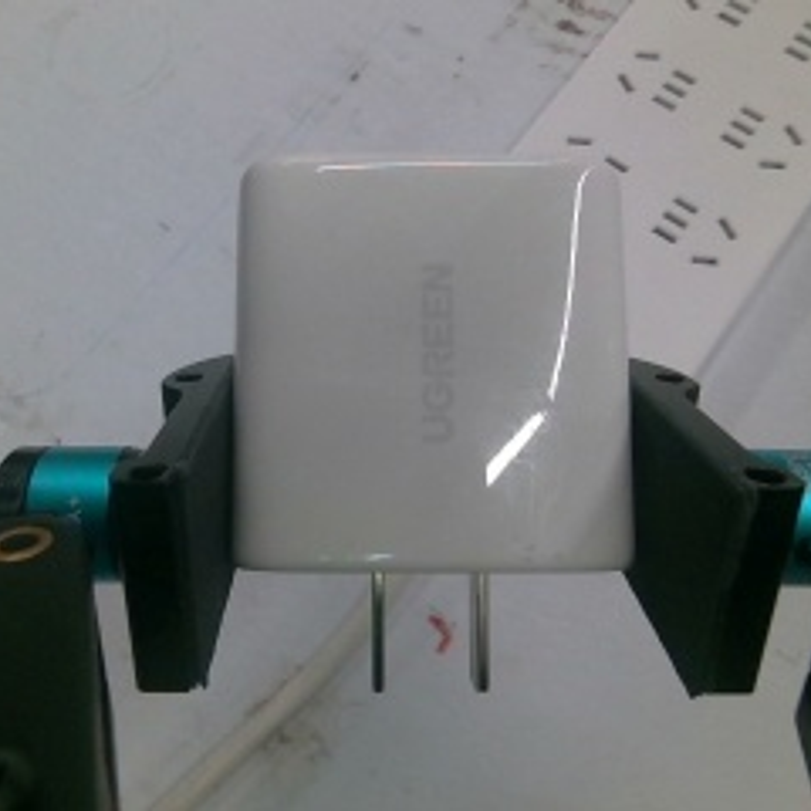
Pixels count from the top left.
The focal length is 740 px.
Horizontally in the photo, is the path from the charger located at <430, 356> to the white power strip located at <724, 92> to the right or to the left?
Right
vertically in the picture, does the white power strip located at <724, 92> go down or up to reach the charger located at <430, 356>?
Down
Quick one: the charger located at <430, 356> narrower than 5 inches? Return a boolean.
True
